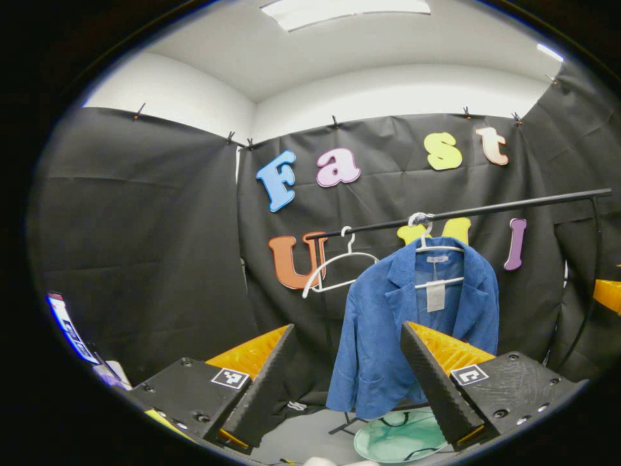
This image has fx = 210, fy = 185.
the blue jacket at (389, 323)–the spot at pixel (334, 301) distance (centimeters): 49
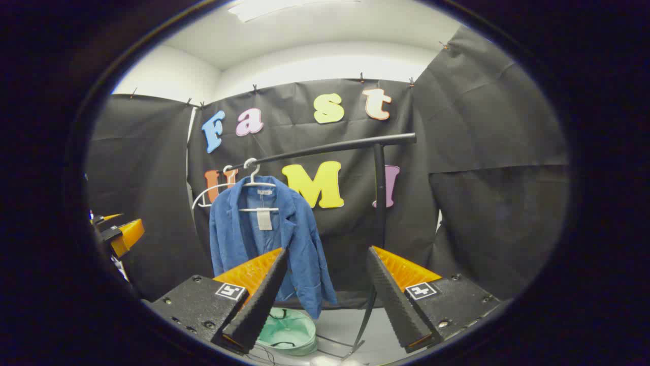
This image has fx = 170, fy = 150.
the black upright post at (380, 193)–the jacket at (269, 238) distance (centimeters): 48
